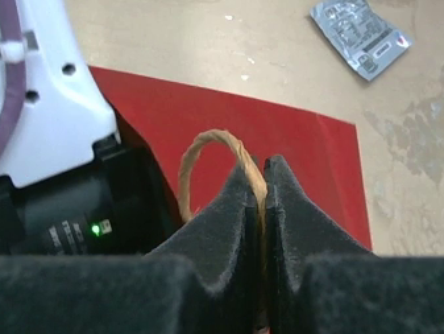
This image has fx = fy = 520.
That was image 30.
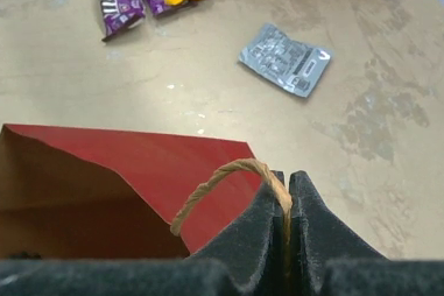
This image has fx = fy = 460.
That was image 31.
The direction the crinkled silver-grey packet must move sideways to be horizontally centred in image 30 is left.
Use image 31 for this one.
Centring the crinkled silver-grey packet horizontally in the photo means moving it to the left.
